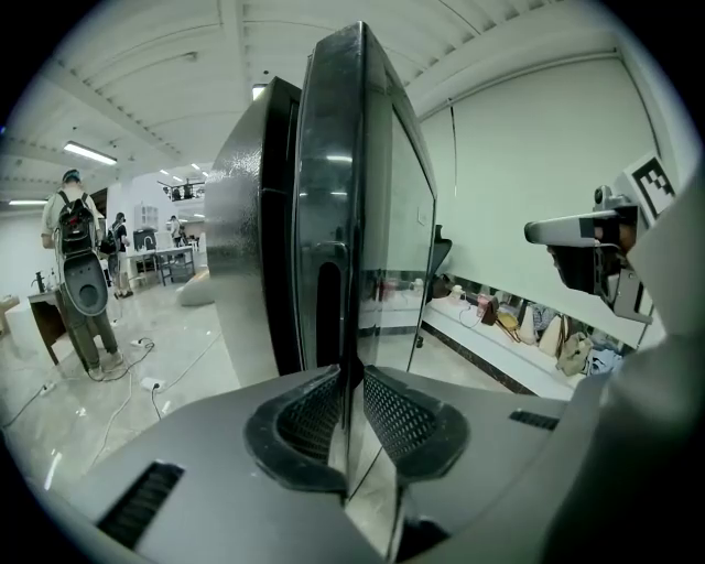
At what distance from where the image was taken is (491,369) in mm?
1018

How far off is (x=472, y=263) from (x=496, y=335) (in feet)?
2.325

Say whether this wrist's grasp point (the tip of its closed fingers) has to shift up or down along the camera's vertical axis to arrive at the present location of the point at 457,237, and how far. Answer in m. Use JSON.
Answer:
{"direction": "up", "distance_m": 0.527}

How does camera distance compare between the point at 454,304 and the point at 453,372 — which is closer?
the point at 453,372

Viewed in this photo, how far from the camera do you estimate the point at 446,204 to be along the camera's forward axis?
1.547 meters

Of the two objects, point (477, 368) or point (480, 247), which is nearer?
point (477, 368)

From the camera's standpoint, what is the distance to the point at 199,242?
282.4 cm

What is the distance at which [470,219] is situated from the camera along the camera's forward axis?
133.8 cm

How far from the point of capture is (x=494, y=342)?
40.08 inches

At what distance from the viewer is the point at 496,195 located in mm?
1067

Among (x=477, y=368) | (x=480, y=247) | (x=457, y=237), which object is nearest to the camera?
(x=477, y=368)

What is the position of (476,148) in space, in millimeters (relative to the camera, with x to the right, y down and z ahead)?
(1161, -1281, 1087)

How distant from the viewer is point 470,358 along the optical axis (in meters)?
1.209

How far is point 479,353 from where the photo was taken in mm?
1128

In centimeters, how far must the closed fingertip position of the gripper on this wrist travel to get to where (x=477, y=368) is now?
161.5

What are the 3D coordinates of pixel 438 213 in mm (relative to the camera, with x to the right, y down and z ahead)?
(962, -793, 1664)

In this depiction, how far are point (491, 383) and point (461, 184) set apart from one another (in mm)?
1827

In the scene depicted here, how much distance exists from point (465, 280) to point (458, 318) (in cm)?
41.8

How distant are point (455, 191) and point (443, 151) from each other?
511mm

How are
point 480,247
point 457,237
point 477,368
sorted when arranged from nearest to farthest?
point 477,368 → point 480,247 → point 457,237

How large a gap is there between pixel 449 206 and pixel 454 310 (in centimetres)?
107.4

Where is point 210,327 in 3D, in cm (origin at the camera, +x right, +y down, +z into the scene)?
(-151.4, 47.1, 142.2)

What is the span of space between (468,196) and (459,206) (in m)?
0.135

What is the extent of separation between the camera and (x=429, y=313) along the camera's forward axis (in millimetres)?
1693

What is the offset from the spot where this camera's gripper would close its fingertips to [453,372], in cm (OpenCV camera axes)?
(80.4, 67.3, 102.5)

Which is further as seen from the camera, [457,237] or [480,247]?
[457,237]
